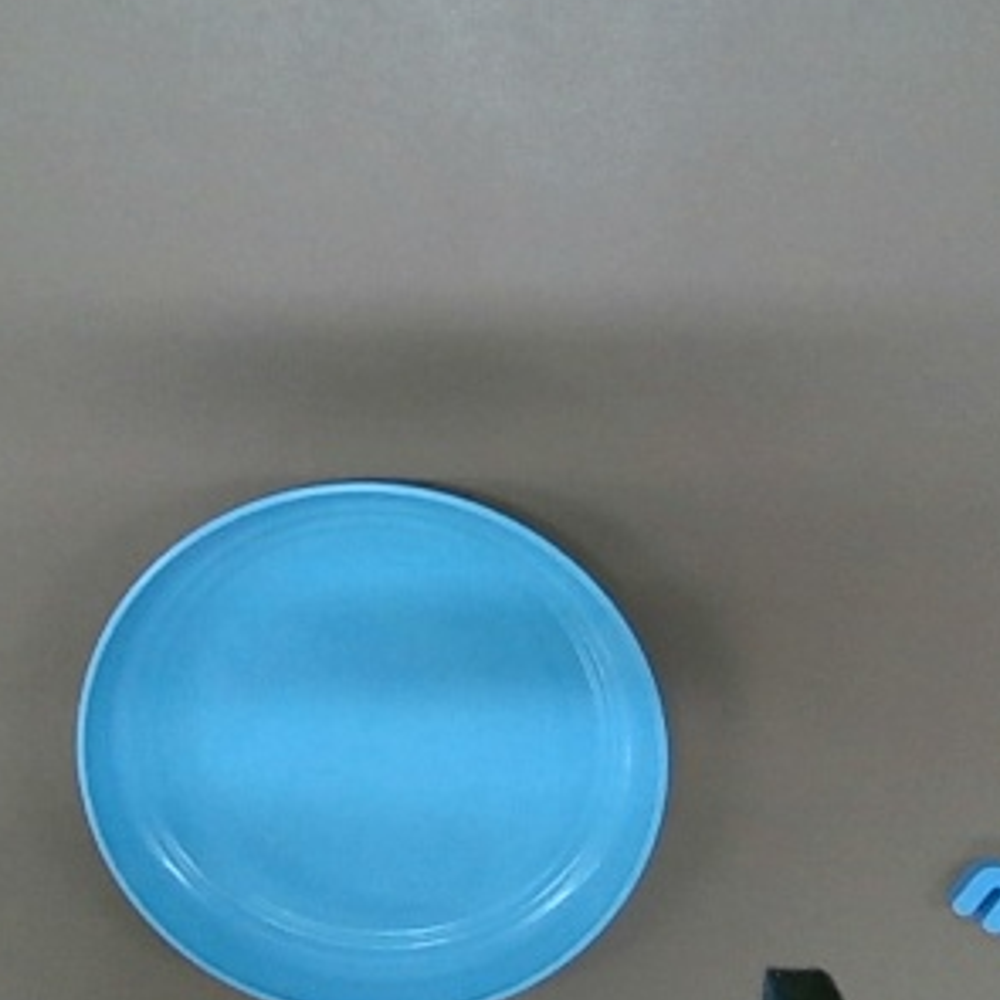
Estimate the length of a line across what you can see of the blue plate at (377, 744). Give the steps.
Actual size ≈ 19.7 cm
Edges: (79, 752), (666, 752)
Size in the image = 666 − 79 = 587 px
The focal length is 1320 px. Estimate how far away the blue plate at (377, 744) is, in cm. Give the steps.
Distance = focal length × actual size ÷ size in the image = 1320 × 19.7 ÷ 587 = 44.3 cm
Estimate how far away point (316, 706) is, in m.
0.454
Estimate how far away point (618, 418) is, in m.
0.432
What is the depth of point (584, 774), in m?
0.455
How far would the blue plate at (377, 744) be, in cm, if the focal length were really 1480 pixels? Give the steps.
Distance = focal length × actual size ÷ size in the image = 1480 × 19.7 ÷ 587 = 49.7 cm
